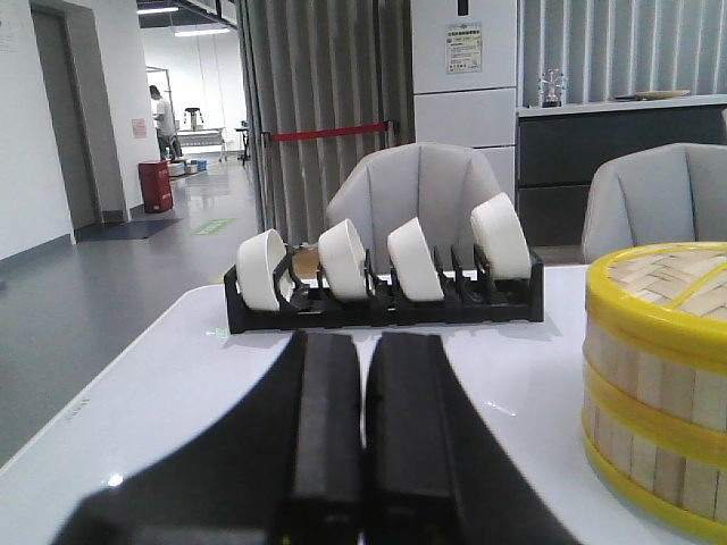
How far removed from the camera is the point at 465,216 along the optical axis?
4.897ft

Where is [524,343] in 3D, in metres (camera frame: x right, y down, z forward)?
(0.186, 0.112, 0.650)

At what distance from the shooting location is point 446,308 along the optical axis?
709mm

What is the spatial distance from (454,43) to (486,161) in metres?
1.823

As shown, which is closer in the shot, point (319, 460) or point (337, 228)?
point (319, 460)

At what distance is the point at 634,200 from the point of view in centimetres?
105.7

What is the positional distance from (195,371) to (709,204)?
0.956 m

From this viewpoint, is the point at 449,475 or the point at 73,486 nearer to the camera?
the point at 449,475

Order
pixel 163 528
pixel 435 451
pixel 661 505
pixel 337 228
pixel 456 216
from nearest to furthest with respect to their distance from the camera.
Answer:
pixel 163 528 → pixel 435 451 → pixel 661 505 → pixel 337 228 → pixel 456 216

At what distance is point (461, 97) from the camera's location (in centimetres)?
315.9

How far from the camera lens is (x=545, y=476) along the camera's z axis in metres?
0.423

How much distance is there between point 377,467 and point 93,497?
0.120 feet

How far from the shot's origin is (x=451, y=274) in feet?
3.015

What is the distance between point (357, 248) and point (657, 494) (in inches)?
19.24

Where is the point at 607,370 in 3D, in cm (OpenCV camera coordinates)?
(17.2, 8.7, 39.7)

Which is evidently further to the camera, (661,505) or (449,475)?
(661,505)

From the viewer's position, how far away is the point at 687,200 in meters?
1.072

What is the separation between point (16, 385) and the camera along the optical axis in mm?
2467

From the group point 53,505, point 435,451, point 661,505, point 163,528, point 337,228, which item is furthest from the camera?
point 337,228

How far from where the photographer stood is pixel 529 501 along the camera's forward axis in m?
0.074

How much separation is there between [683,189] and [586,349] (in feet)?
2.621

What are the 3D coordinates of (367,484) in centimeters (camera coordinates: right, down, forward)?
(0.0, 3.4, 7.9)

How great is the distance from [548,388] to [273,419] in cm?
51.3
